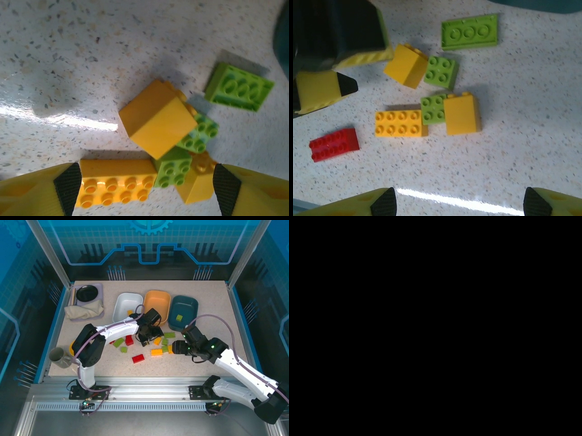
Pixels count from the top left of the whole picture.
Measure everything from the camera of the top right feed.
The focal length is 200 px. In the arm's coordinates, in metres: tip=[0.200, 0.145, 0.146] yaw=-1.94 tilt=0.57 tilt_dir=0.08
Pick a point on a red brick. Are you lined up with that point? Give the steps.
Red brick: at (334, 145)
Where the gripper would land: (492, 160)
Gap right in the picture ~ -0.207 m
Gap up in the picture ~ 0.017 m
Picture right, in the arm's axes = (cos(yaw), sin(yaw)) = (cos(-1.94), sin(-1.94)) = (-0.361, -0.933)
Picture up, in the arm's axes = (-sin(yaw), cos(yaw)) = (0.933, -0.361)
Move = gap right * picture right + gap up * picture up = -0.207 * (-0.361, -0.933) + 0.017 * (0.933, -0.361) = (0.091, 0.187) m
Goal = tip + move = (0.200, 0.145) + (0.091, 0.187) = (0.291, 0.332) m
Length of the move = sqrt(0.091**2 + 0.187**2) = 0.208 m
Lined up (within 0.02 m)? 0.208 >= 0.02, so no
